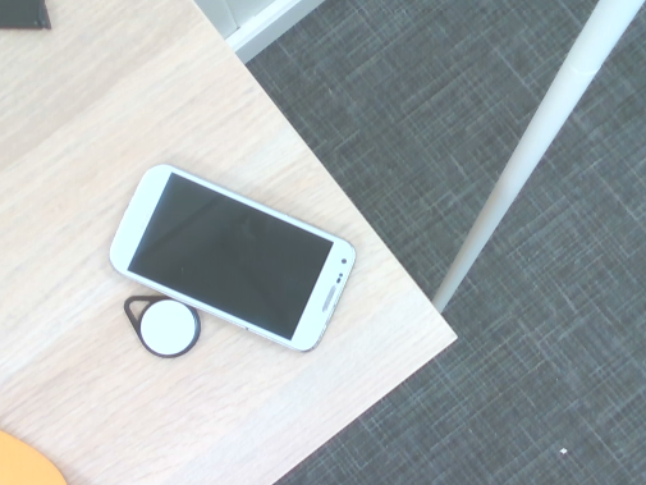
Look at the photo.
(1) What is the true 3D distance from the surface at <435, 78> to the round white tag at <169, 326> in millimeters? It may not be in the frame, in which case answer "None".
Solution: 821 mm
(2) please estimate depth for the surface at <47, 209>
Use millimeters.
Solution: 437 mm
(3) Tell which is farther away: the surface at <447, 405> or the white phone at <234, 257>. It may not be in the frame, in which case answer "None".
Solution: The surface at <447, 405>
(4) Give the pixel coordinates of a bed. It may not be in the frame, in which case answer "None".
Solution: None
